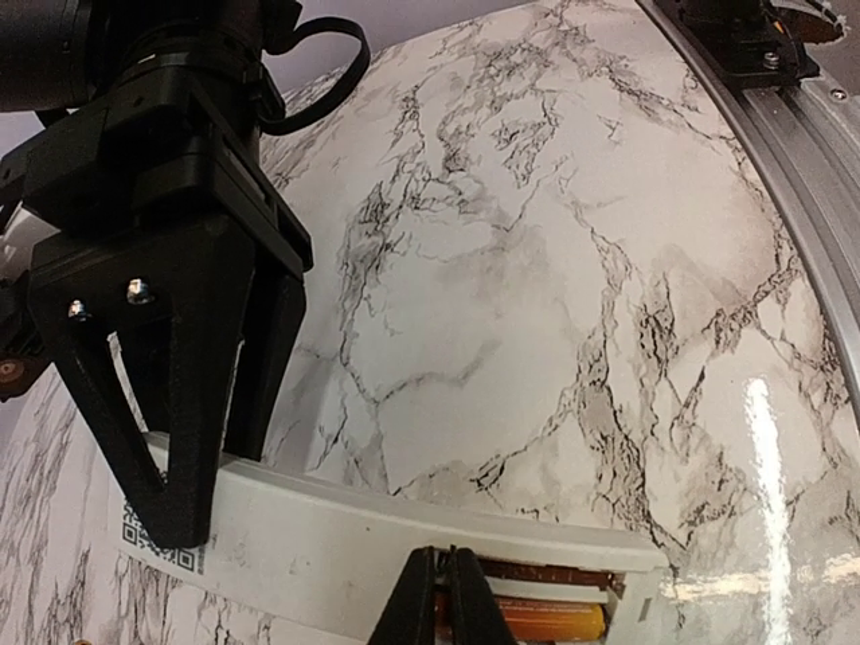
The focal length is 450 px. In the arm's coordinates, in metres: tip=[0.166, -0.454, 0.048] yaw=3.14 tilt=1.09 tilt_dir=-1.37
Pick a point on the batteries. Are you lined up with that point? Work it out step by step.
Batteries: pixel (544, 620)
Going straight down, the gripper lands at: (442, 567)
Offset right in the image ≈ 0.019 m
Offset up in the image ≈ -0.014 m
Image right, in the arm's axes = (cos(yaw), sin(yaw)) = (cos(3.14), sin(3.14)) = (-1.000, 0.002)
Image up, in the arm's axes = (-sin(yaw), cos(yaw)) = (-0.002, -1.000)
Move = offset right × image right + offset up × image up = 0.019 × (-1.000, 0.002) + (-0.014) × (-0.002, -1.000) = (-0.019, 0.014) m
New position = tip + move = (0.166, -0.454) + (-0.019, 0.014) = (0.147, -0.440) m
Length of the move = √((-0.019)² + 0.014²) = 0.024 m
Lined up (within 0.02 m)? 0.024 ≥ 0.02, so no
